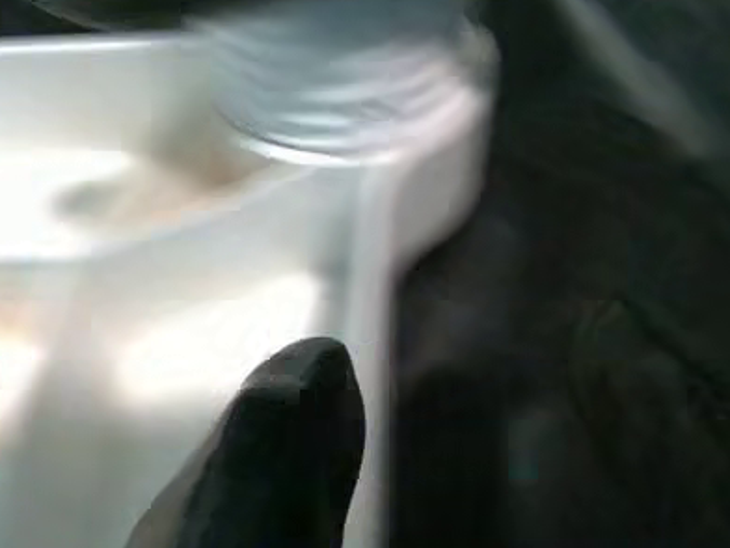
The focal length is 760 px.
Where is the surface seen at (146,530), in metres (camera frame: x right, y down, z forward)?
(-0.019, 0.022, 0.065)

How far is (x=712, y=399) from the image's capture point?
0.225 ft

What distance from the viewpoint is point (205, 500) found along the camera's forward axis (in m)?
0.065

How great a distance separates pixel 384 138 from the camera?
146mm

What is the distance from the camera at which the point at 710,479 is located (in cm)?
7.0

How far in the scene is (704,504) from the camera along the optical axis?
0.069 m

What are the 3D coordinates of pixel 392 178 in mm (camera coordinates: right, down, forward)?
(5, -19, 149)

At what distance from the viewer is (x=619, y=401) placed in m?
0.082

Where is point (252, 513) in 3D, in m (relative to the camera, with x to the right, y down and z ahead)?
(-0.010, 0.020, 0.064)

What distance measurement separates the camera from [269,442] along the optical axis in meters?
0.071

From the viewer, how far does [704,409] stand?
6.8cm

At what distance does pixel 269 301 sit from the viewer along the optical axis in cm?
16.2
